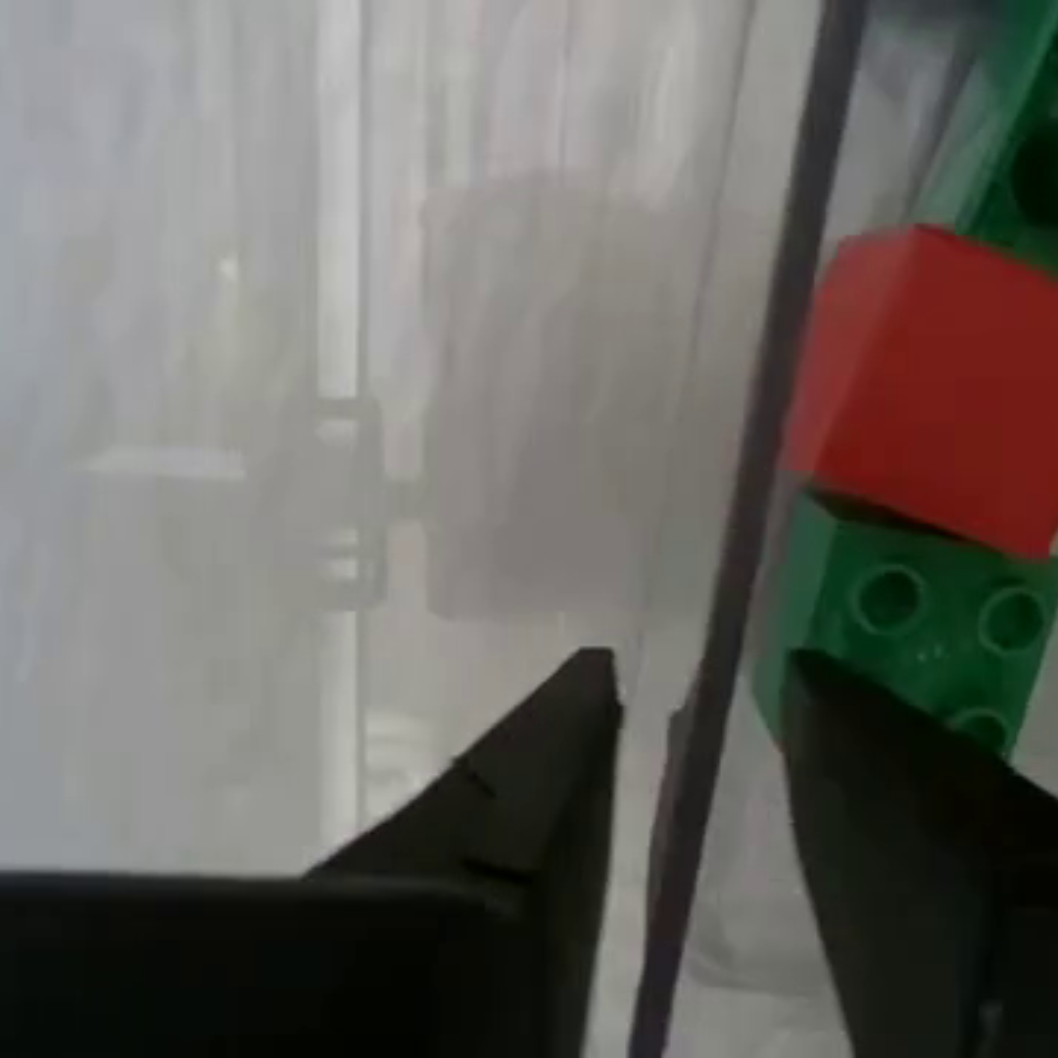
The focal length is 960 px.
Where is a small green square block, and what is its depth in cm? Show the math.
Pixel: (915, 603)
Edge pixels: (778, 608), (1033, 678)
Apparent size = sqrt((1033 - 778)**2 + (678 - 608)**2) = 264 px
True size ~ 3.5 cm
Distance = focal length * true size / apparent size = 960 * 3.5 / 264 = 12.7 cm
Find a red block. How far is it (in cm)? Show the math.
Pixel: (968, 354)
Edge pixels: (906, 511), (1007, 258)
Apparent size = sqrt((1007 - 906)**2 + (511 - 258)**2) = 272 px
True size ~ 3.0 cm
Distance = focal length * true size / apparent size = 960 * 3.0 / 272 = 10.6 cm
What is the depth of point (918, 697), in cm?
12.6
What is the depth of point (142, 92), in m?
0.126
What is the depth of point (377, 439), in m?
0.138
